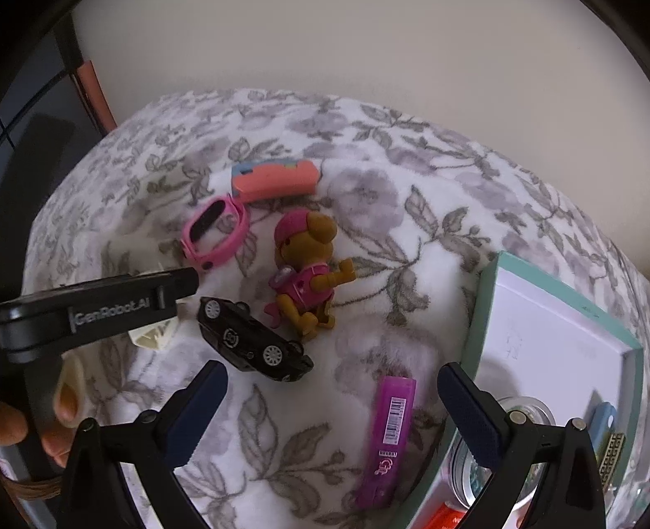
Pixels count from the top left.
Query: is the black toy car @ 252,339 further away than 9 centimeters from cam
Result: yes
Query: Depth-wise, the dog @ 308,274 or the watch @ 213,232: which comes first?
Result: the dog
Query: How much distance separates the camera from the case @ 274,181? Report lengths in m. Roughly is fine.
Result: roughly 0.19 meters
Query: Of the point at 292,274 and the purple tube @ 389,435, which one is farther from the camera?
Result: the point at 292,274
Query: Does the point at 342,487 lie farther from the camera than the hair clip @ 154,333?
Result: no
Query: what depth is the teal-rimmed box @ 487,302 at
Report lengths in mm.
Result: roughly 127 millimeters
